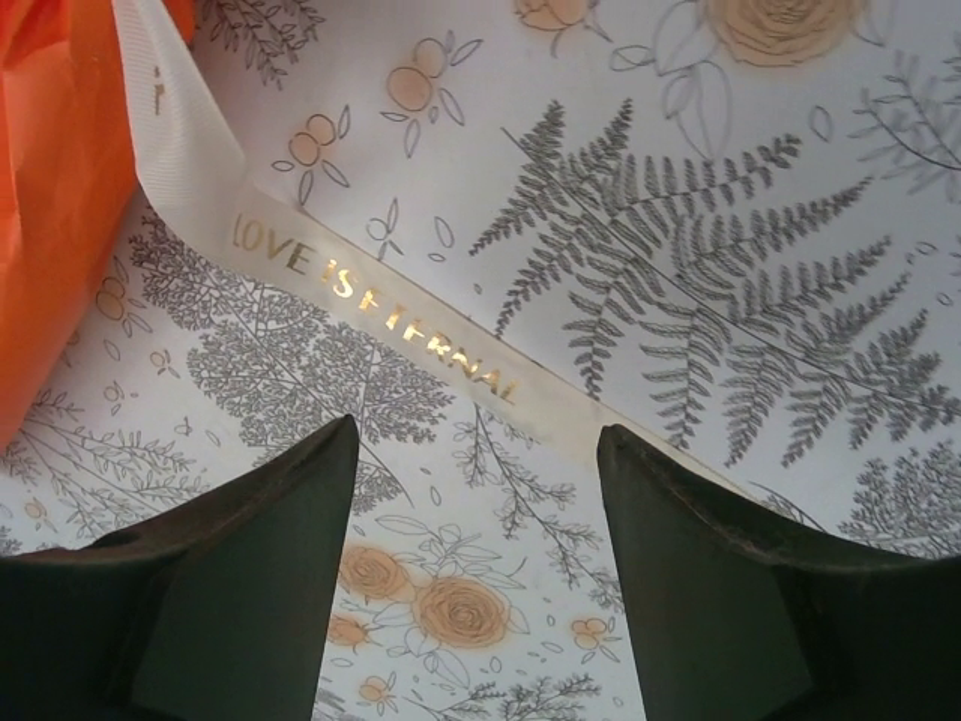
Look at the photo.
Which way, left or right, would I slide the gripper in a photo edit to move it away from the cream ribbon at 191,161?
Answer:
right
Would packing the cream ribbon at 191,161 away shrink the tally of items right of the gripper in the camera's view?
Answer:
no
